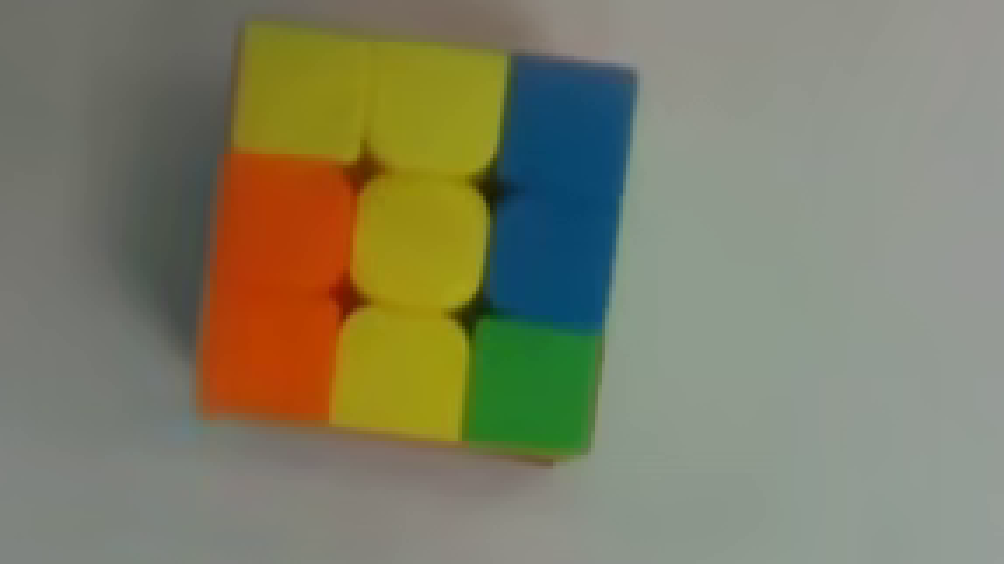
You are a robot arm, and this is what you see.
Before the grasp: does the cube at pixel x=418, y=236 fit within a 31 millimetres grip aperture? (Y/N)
N.
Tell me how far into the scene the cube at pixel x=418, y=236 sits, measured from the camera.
30.0 centimetres.
